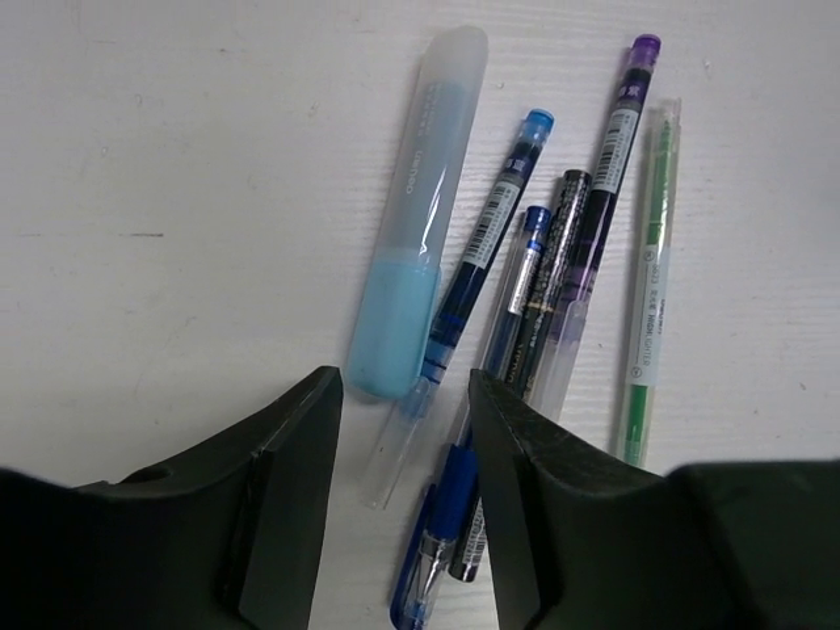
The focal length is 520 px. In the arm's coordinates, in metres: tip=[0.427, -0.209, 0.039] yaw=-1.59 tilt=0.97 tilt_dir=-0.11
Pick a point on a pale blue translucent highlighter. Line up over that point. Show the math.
Pale blue translucent highlighter: at (403, 276)
Where the gripper would land: (402, 377)
Error right in the picture ≈ 0.001 m
Error up in the picture ≈ 0.031 m
Picture right, in the arm's axes = (cos(yaw), sin(yaw)) = (cos(-1.59), sin(-1.59)) = (-0.019, -1.000)
Picture up, in the arm's axes = (-sin(yaw), cos(yaw)) = (1.000, -0.019)
Move = error right × picture right + error up × picture up = 0.001 × (-0.019, -1.000) + 0.031 × (1.000, -0.019) = (0.031, -0.002) m
Goal = tip + move = (0.427, -0.209) + (0.031, -0.002) = (0.458, -0.211) m
Length of the move = √(0.031² + (-0.002)²) = 0.031 m
Lined up already (within 0.02 m)? 0.031 ≥ 0.02, so no
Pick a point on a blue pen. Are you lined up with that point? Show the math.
Blue pen: at (389, 453)
Where the gripper would land: (402, 377)
Error right in the picture ≈ -0.003 m
Error up in the picture ≈ -0.025 m
Picture right, in the arm's axes = (cos(yaw), sin(yaw)) = (cos(-1.59), sin(-1.59)) = (-0.019, -1.000)
Picture up, in the arm's axes = (-sin(yaw), cos(yaw)) = (1.000, -0.019)
Move = error right × picture right + error up × picture up = -0.003 × (-0.019, -1.000) + (-0.025) × (1.000, -0.019) = (-0.025, 0.003) m
Goal = tip + move = (0.427, -0.209) + (-0.025, 0.003) = (0.402, -0.206) m
Length of the move = √((-0.025)² + 0.003²) = 0.025 m
Lined up (within 0.02 m)? 0.025 ≥ 0.02, so no
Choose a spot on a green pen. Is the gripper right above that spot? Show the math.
Green pen: at (651, 281)
Where the gripper would land: (402, 377)
Error right in the picture ≈ 0.086 m
Error up in the picture ≈ 0.032 m
Picture right, in the arm's axes = (cos(yaw), sin(yaw)) = (cos(-1.59), sin(-1.59)) = (-0.019, -1.000)
Picture up, in the arm's axes = (-sin(yaw), cos(yaw)) = (1.000, -0.019)
Move = error right × picture right + error up × picture up = 0.086 × (-0.019, -1.000) + 0.032 × (1.000, -0.019) = (0.030, -0.087) m
Goal = tip + move = (0.427, -0.209) + (0.030, -0.087) = (0.457, -0.296) m
Length of the move = √(0.030² + (-0.087)²) = 0.092 m
Lined up (within 0.02 m)? 0.092 ≥ 0.02, so no
